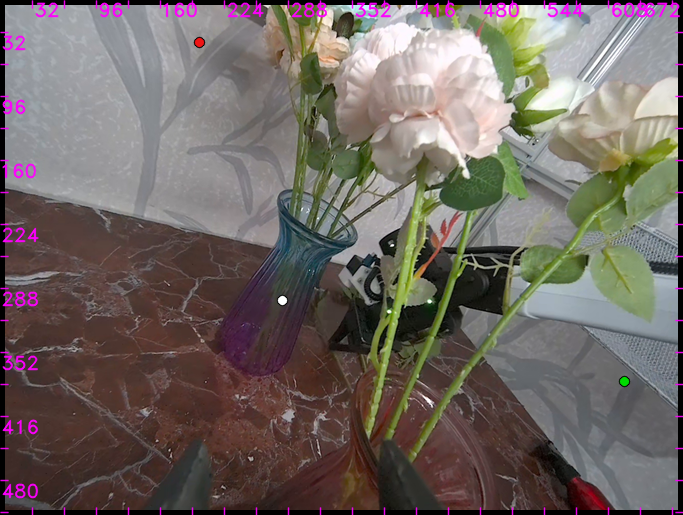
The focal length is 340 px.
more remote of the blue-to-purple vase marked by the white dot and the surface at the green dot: surface at the green dot
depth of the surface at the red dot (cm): 51.1
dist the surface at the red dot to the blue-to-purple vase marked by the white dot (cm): 40.4
